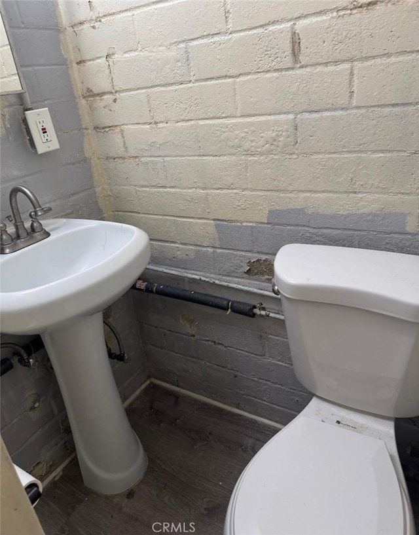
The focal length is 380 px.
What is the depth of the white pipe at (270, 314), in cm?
122.7
